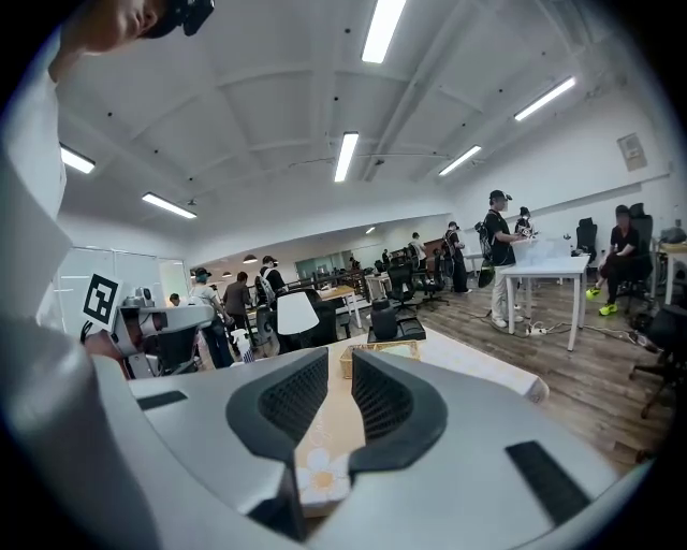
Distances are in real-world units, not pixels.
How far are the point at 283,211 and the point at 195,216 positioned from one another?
1.98m

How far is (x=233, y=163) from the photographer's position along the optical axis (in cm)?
260.2

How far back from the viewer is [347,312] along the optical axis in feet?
13.19

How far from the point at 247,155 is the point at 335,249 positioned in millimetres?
3482

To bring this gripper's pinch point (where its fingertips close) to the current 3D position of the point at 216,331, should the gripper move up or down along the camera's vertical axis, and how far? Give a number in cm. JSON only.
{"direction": "down", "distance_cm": 80.2}

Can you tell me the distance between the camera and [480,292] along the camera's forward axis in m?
2.87

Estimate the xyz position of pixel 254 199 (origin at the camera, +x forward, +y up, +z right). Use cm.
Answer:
(367.8, 184.5, -219.4)

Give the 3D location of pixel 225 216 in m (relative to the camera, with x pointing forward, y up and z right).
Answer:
(3.580, 1.422, -2.970)

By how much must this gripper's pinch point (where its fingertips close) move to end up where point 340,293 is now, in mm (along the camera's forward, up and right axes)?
(2779, -348, 6)

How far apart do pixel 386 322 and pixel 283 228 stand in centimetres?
360.1

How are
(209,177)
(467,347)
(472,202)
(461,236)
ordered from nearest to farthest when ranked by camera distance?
(467,347)
(209,177)
(472,202)
(461,236)

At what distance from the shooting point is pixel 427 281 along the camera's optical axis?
299.9 cm

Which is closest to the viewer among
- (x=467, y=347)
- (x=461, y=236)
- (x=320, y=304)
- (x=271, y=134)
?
(x=467, y=347)

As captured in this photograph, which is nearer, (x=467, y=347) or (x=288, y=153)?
(x=467, y=347)

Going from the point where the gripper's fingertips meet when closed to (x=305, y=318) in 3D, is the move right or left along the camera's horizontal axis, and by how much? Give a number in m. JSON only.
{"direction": "left", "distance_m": 0.164}

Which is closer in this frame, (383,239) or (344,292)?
(344,292)

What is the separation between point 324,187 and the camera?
392.4 cm

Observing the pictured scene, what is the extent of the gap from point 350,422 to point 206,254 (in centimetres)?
477.8

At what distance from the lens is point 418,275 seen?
3.13 metres

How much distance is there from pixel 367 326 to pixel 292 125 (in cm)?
384.2

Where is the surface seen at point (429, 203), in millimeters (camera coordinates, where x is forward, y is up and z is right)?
(4294, 2026, 2657)

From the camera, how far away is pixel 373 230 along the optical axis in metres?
5.30

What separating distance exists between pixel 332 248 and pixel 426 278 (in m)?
3.00

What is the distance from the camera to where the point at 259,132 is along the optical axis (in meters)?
2.11

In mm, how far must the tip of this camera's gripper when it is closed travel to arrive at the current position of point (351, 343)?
885

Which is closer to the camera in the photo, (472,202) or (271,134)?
(271,134)

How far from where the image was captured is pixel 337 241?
5186mm
